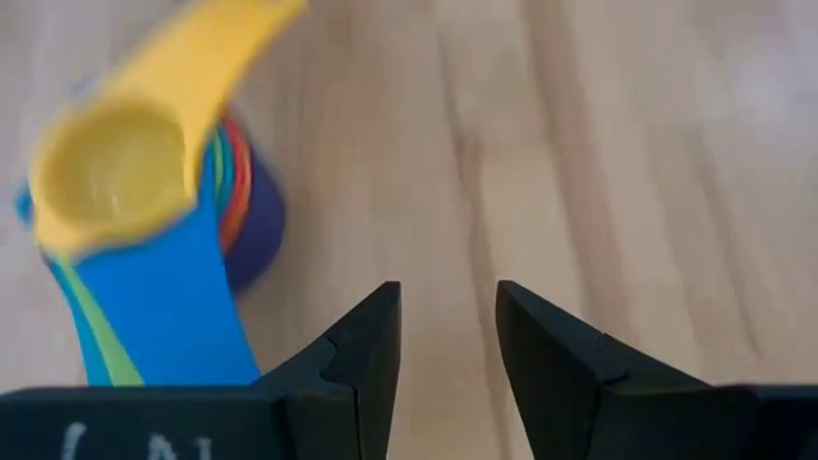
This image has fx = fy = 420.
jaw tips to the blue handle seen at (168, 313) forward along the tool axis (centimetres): 1.6
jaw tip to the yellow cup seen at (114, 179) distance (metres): 0.127
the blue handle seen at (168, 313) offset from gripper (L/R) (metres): 0.087 to the left
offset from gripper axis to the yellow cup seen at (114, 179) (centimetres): 11.6 to the left / 2.4 up
